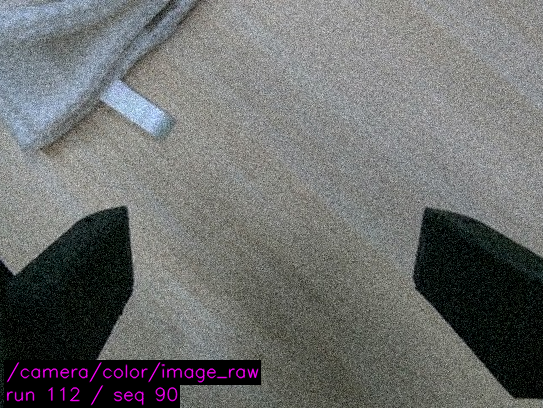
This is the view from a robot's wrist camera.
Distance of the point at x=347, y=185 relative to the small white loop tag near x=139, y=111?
That's roughly 0.089 metres.
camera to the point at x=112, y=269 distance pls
Approximately 0.084 metres.
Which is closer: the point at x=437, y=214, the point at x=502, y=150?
I'd say the point at x=437, y=214.
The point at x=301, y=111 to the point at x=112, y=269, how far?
About 0.096 metres, straight-line.
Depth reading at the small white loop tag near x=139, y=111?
It's 0.147 metres away.
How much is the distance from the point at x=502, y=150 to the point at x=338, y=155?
Somewhere around 0.061 metres.
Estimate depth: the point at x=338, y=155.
Roughly 0.147 metres.
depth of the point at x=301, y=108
Looks like 0.148 metres.
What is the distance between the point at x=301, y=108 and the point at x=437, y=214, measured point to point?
Best guess: 0.074 metres.
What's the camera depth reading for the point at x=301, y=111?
About 0.148 metres.
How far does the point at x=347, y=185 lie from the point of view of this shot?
That's 0.146 metres.
